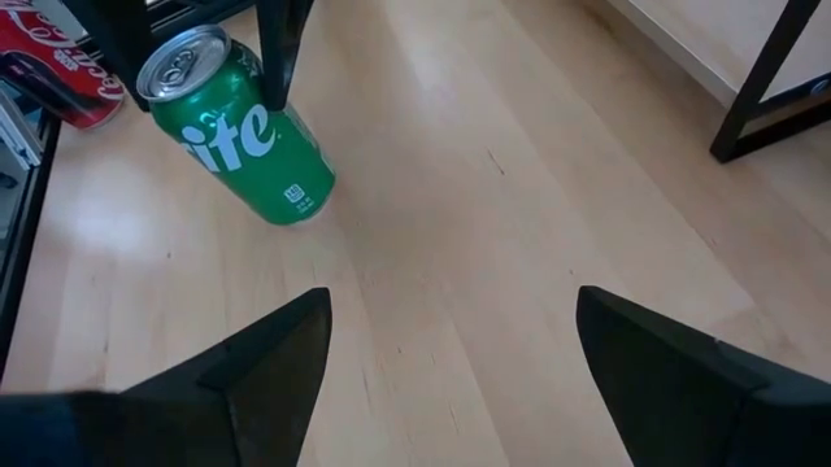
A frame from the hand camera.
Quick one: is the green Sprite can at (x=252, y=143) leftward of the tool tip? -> yes
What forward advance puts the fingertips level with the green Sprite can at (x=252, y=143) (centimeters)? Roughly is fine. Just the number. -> 14
